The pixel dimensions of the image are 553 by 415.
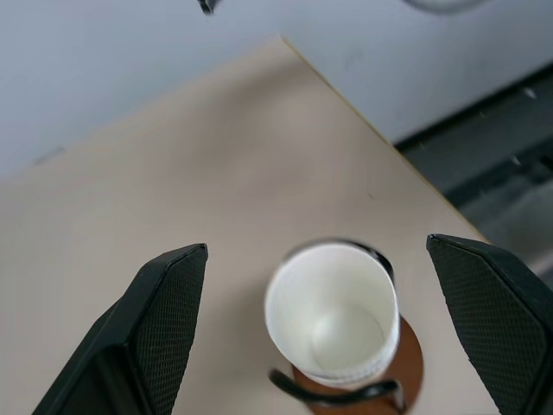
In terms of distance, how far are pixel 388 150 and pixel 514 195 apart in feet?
2.593

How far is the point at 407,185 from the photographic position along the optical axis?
344 mm

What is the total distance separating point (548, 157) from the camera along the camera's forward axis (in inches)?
38.25

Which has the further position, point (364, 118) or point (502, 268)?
point (364, 118)

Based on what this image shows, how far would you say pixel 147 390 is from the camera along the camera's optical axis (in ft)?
0.206

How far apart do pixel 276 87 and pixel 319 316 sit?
32.3cm

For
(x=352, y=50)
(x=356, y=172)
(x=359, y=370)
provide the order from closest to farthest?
(x=359, y=370), (x=356, y=172), (x=352, y=50)

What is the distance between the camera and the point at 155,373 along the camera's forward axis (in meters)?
0.066

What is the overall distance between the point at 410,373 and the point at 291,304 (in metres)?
0.106

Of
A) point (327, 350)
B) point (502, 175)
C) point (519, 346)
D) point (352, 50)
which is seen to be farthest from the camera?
point (502, 175)

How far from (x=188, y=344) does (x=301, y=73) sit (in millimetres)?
453

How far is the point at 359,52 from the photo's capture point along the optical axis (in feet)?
2.491

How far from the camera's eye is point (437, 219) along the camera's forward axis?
1.040 ft

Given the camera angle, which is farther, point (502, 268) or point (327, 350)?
point (327, 350)

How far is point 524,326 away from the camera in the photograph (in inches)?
2.48

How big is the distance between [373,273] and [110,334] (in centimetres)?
19.0

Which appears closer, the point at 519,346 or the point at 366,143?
the point at 519,346

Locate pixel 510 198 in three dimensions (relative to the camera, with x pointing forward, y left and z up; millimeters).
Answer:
(944, -655, 31)

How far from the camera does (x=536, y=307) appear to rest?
0.062 metres

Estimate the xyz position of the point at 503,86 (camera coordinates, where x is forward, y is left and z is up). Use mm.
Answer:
(1061, -716, 387)

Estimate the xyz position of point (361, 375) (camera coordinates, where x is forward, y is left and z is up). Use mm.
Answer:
(198, -50, -97)

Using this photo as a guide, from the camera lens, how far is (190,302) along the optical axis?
0.288 ft
